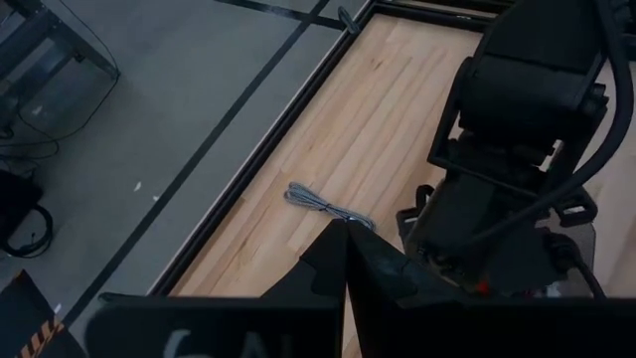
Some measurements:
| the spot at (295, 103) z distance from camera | 63.4cm |
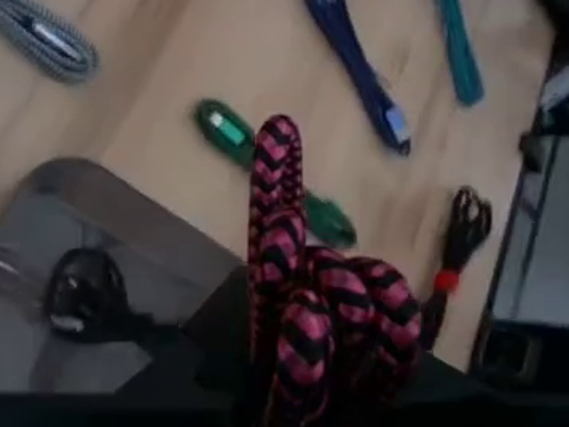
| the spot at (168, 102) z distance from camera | 31.4cm |
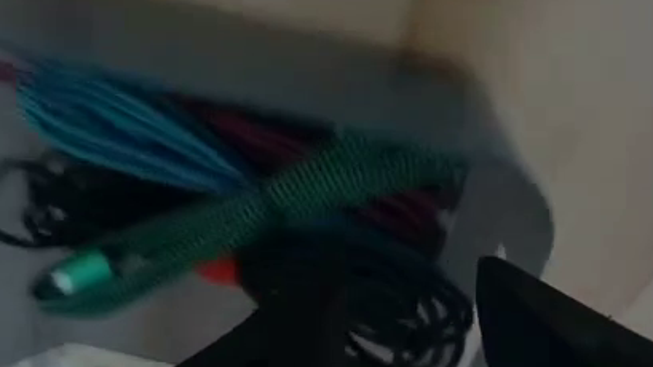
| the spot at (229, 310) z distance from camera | 27.7cm |
